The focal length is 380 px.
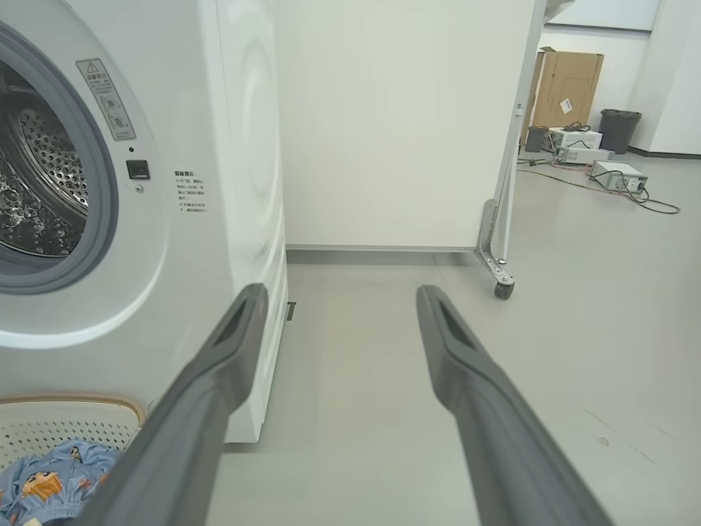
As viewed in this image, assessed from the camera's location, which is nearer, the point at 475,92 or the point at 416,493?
the point at 416,493

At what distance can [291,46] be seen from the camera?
96.1 cm

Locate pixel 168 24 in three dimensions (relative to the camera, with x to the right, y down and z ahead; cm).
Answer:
(-15.9, -20.8, 33.5)

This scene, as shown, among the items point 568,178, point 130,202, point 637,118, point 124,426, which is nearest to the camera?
point 130,202

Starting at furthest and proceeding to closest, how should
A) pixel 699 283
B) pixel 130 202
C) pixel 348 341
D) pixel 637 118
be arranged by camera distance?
pixel 637 118, pixel 699 283, pixel 348 341, pixel 130 202

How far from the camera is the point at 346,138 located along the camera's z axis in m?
1.070

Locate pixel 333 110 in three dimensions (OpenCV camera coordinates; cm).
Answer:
(-4.9, -39.8, 103.5)

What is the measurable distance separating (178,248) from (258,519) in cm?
40.0

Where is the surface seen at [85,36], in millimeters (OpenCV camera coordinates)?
(-235, -201, 332)

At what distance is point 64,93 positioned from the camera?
35.4 centimetres

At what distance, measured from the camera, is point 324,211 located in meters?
1.155

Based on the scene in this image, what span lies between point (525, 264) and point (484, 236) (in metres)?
0.235

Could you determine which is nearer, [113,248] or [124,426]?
[113,248]

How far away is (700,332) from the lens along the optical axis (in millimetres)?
1005

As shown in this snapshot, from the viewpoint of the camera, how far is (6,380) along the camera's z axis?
19.99 inches

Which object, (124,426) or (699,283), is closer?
(124,426)

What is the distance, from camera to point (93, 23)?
329 millimetres

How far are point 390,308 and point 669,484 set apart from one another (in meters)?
0.647

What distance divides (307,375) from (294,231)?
51.4 cm

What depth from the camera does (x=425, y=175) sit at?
1.131 meters

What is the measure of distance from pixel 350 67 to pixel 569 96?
10.064 ft

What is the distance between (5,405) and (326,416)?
500 mm

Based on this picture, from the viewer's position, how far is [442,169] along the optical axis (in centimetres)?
112.9
